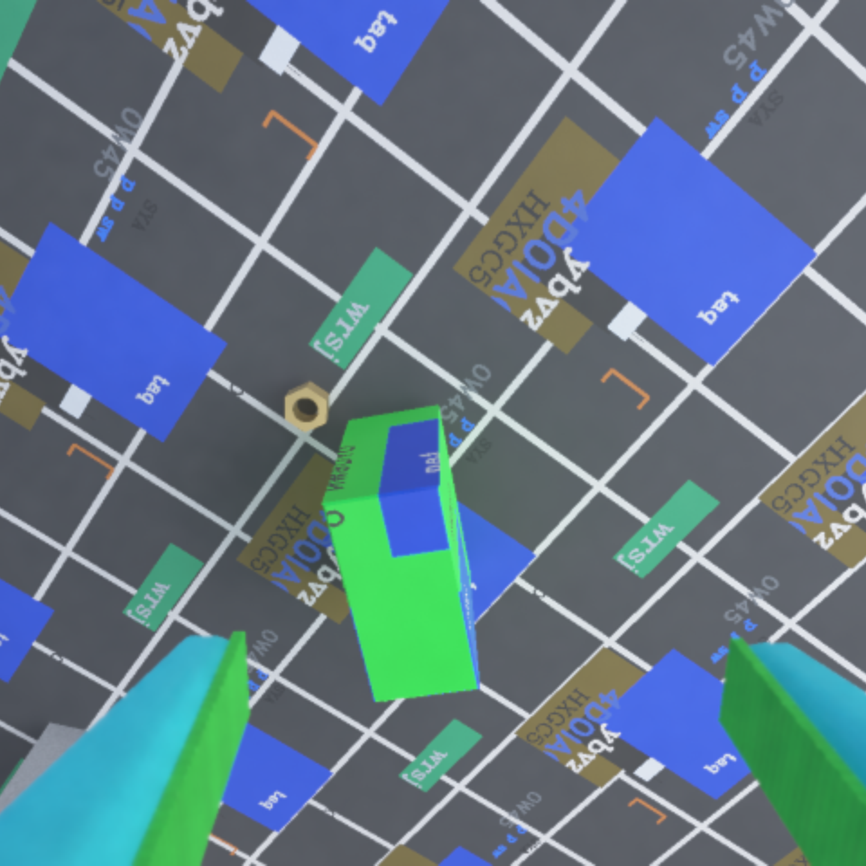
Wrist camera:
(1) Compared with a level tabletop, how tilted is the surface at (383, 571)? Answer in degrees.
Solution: approx. 0°
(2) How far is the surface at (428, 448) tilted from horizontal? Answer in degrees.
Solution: approx. 90°
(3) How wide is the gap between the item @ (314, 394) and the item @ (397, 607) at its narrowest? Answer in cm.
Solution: approx. 0.8 centimetres
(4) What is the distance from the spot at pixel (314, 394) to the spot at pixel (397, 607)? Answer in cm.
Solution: approx. 9.0 centimetres
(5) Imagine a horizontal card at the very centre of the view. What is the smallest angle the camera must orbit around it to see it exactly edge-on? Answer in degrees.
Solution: approx. 69°
